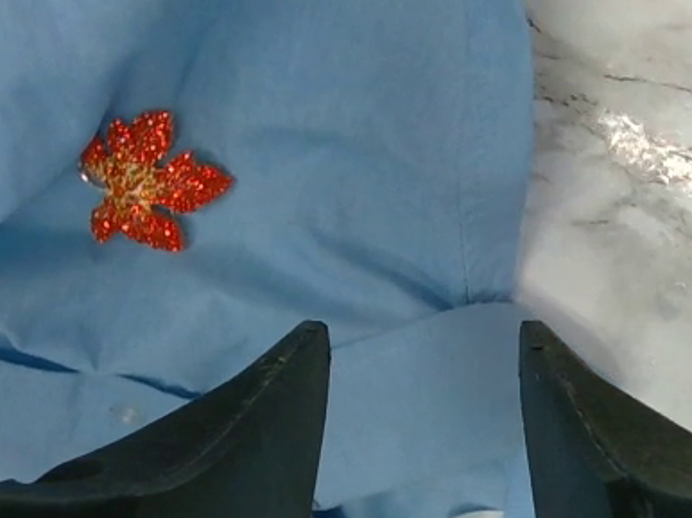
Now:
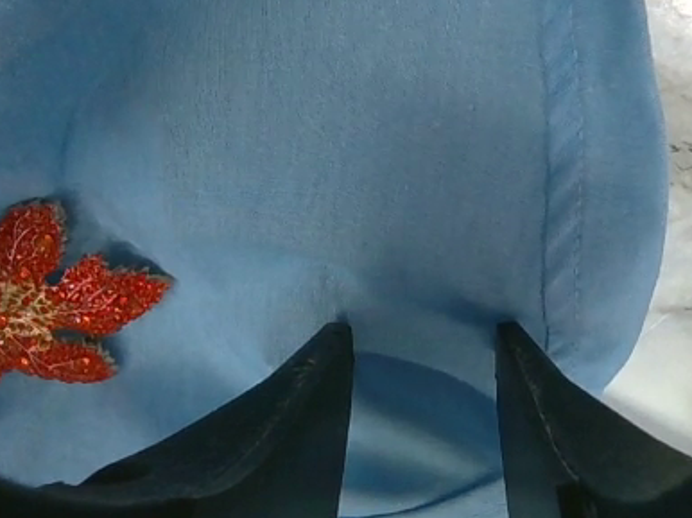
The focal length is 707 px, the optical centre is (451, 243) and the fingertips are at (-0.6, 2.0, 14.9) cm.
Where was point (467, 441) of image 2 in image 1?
[412, 288]
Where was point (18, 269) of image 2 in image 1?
[140, 154]
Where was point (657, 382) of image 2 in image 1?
[572, 286]
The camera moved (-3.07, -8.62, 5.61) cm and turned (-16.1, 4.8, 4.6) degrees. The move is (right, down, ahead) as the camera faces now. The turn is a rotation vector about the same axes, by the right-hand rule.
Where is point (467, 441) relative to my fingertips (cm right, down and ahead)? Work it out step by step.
Match in image 1: (412, 288)
Lens distortion: small
Corrected for the turn = (412, 288) rotated by (16.1, -4.8, -4.6) degrees = (346, 92)
Disparity in y = 92 − 441 = -349 px
Pixels from centre = 92 − 243 = -151 px
Depth = (focal length × move down − pixels from centre × move ahead) ÷ disparity = (707 × (-8.62) − (-151) × 5.61) ÷ (-349) = (-6094.34 − (-847.11)) ÷ (-349) = -5247.23 ÷ (-349) = 15.0 cm
Right of the camera = (x − centre x) × depth ÷ focal length = (467 − 451) × 15.0 ÷ 707 = 0.3 cm
Down from the camera = (y − centre y) × depth ÷ focal length = (441 − 243) × 15.0 ÷ 707 = 4.2 cm
From the fingertips = (right, down, depth) − fingertips = (0.3, 4.2, 15.0) − (-0.6, 2.0, 14.9) = (0.9, 2.2, 0.1) cm
Between the fingers? maybe
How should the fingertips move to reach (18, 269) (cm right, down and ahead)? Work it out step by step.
Match in image 1: (140, 154)
Lens distortion: small
Corrected for the turn = (140, 154) rotated by (16.1, -4.8, -4.6) degrees = (23, -38)
Disparity in y = -38 − 269 = -307 px
Pixels from centre = -38 − 243 = -281 px
Depth = (focal length × move down − pixels from centre × move ahead) ÷ disparity = (707 × (-8.62) − (-281) × 5.61) ÷ (-307) = (-6094.34 − (-1576.41)) ÷ (-307) = -4517.93 ÷ (-307) = 14.7 cm
Right of the camera = (x − centre x) × depth ÷ focal length = (18 − 451) × 14.7 ÷ 707 = -9.0 cm
Down from the camera = (y − centre y) × depth ÷ focal length = (269 − 243) × 14.7 ÷ 707 = 0.5 cm
From the fingertips = (right, down, depth) − fingertips = (-9.0, 0.5, 14.7) − (-0.6, 2.0, 14.9) = (-8.4, -1.5, -0.2) cm
Between the fingers? no
